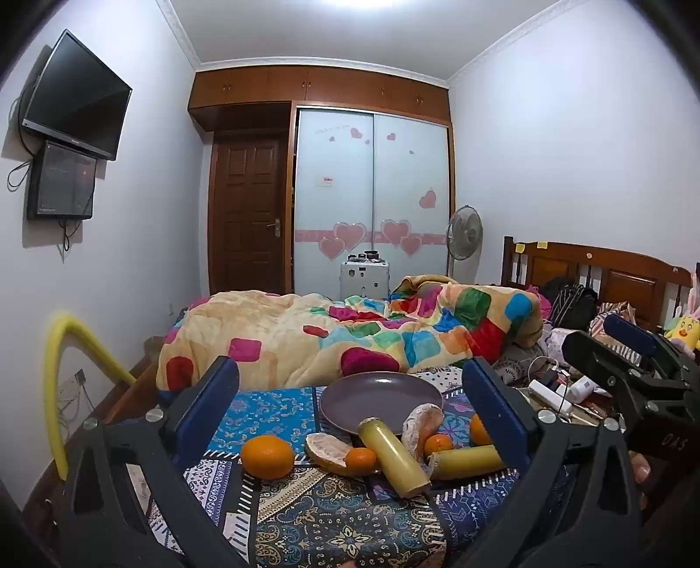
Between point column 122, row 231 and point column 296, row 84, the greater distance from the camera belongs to point column 296, row 84.
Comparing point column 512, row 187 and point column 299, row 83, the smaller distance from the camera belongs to point column 512, row 187.
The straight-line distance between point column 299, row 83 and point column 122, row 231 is one hundred ninety centimetres.
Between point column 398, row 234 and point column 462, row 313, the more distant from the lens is point column 398, row 234.
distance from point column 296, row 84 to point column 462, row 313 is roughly two hundred thirty-three centimetres
